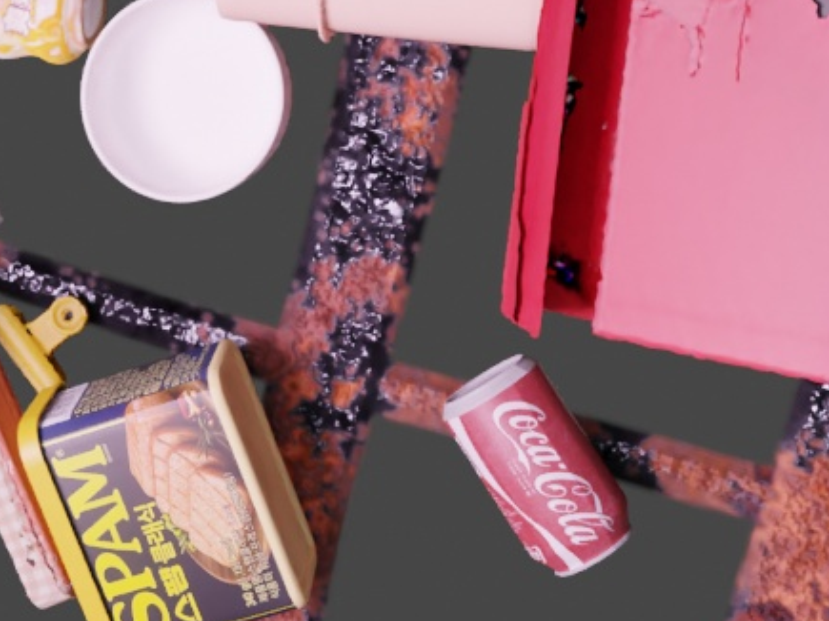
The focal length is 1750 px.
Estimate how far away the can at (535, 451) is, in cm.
84.0
